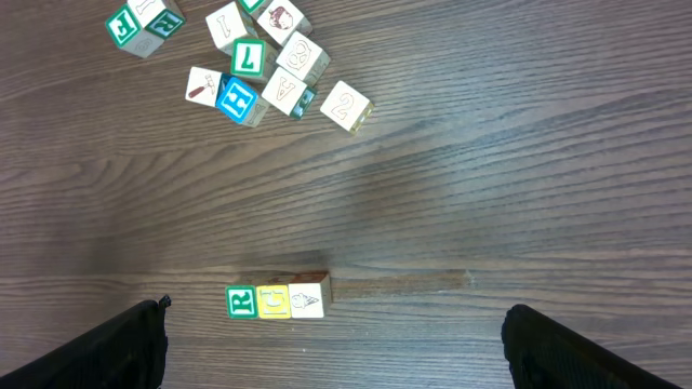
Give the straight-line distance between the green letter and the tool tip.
246 mm
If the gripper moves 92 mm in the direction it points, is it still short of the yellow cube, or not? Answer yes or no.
Yes
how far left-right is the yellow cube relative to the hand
Left 62 mm
